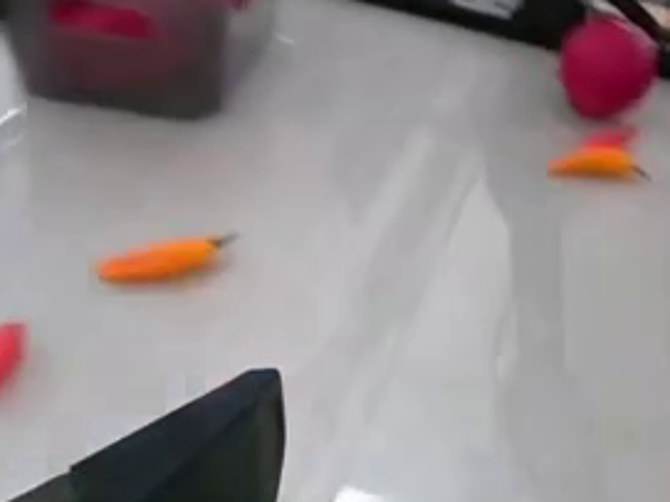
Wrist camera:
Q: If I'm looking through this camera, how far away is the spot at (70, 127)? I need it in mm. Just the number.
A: 503
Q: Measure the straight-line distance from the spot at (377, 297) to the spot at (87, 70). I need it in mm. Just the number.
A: 236
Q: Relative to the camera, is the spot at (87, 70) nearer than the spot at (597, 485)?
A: nope
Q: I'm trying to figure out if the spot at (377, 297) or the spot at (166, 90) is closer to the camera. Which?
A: spot at (377, 297)
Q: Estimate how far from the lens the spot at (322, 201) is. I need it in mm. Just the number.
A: 464
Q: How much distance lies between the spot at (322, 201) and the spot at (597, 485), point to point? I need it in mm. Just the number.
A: 223
